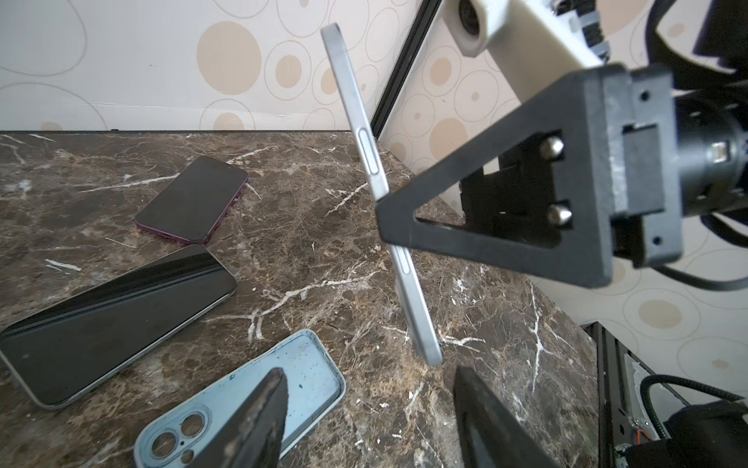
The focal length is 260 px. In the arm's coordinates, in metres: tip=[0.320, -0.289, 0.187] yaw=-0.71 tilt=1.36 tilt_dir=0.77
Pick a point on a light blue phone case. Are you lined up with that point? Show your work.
Light blue phone case: pixel (300, 355)
Going straight down, the gripper lands: below the picture
Offset right in the picture: about 0.001 m
Offset up in the picture: about 0.092 m
Picture right, in the arm's axes = (cos(yaw), sin(yaw)) = (cos(-0.71), sin(-0.71)) = (0.758, -0.652)
Picture up, in the arm's axes = (-sin(yaw), cos(yaw)) = (0.652, 0.758)
Move = offset right * picture right + offset up * picture up = 0.001 * (0.758, -0.652) + 0.092 * (0.652, 0.758) = (0.061, 0.069) m
Goal = tip + move = (0.320, -0.289) + (0.061, 0.069) = (0.381, -0.220) m
Distance to move = sqrt(0.061^2 + 0.069^2) = 0.092 m
Lined up (within 0.02 m)? 0.092 >= 0.02, so no
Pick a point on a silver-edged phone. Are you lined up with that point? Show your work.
Silver-edged phone: pixel (422, 332)
Going straight down, the gripper lands: below the picture
Offset right in the picture: about 0.022 m
Offset up in the picture: about 0.022 m
Picture right, in the arm's axes = (cos(yaw), sin(yaw)) = (cos(-0.71), sin(-0.71)) = (0.758, -0.652)
Picture up, in the arm's axes = (-sin(yaw), cos(yaw)) = (0.652, 0.758)
Move = offset right * picture right + offset up * picture up = 0.022 * (0.758, -0.652) + 0.022 * (0.652, 0.758) = (0.031, 0.002) m
Goal = tip + move = (0.320, -0.289) + (0.031, 0.002) = (0.351, -0.287) m
Distance to move = sqrt(0.031^2 + 0.002^2) = 0.031 m
Lined up (within 0.02 m)? 0.031 >= 0.02, so no
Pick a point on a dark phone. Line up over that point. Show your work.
Dark phone: pixel (66, 348)
Going straight down, the gripper lands: below the picture
Offset right in the picture: about -0.169 m
Offset up in the picture: about 0.060 m
Picture right, in the arm's axes = (cos(yaw), sin(yaw)) = (cos(-0.71), sin(-0.71)) = (0.758, -0.652)
Picture up, in the arm's axes = (-sin(yaw), cos(yaw)) = (0.652, 0.758)
Move = offset right * picture right + offset up * picture up = -0.169 * (0.758, -0.652) + 0.060 * (0.652, 0.758) = (-0.089, 0.156) m
Goal = tip + move = (0.320, -0.289) + (-0.089, 0.156) = (0.231, -0.133) m
Distance to move = sqrt((-0.089)^2 + 0.156^2) = 0.180 m
Already lined up (within 0.02 m)? 0.180 >= 0.02, so no
